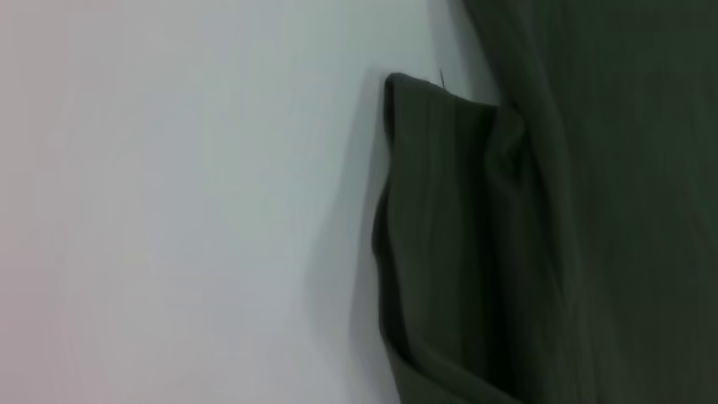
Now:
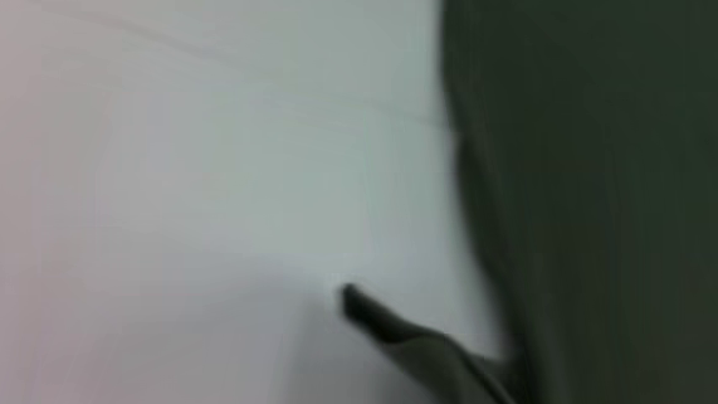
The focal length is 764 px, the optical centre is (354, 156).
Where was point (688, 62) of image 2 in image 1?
out of view
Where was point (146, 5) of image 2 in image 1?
out of view
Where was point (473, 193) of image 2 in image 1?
out of view
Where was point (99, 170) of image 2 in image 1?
out of view
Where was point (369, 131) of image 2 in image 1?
out of view
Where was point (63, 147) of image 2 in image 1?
out of view
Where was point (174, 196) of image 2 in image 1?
out of view
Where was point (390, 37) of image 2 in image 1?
out of view
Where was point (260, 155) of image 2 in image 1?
out of view
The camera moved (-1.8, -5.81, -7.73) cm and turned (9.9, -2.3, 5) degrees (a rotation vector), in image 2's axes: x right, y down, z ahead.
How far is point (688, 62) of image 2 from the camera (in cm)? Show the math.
Match in image 1: out of view, so can't triangulate
Depth ~ 52.2 cm
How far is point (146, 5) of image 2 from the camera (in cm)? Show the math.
Match in image 1: out of view, so can't triangulate
Depth ~ 36.0 cm
